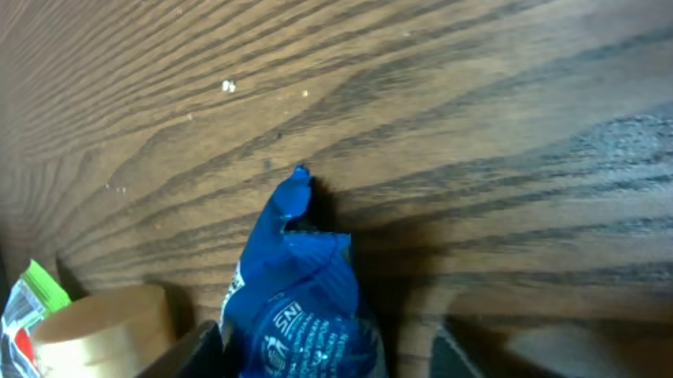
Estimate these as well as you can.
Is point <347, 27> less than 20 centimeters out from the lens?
Yes
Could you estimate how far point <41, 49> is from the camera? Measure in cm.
Depth: 24.8 centimeters.
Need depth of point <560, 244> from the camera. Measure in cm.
Its depth is about 8.0 centimeters.
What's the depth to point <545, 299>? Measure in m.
About 0.084 meters from the camera.
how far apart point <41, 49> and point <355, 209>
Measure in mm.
The distance is about 238 millimeters.
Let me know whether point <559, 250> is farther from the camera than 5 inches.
No
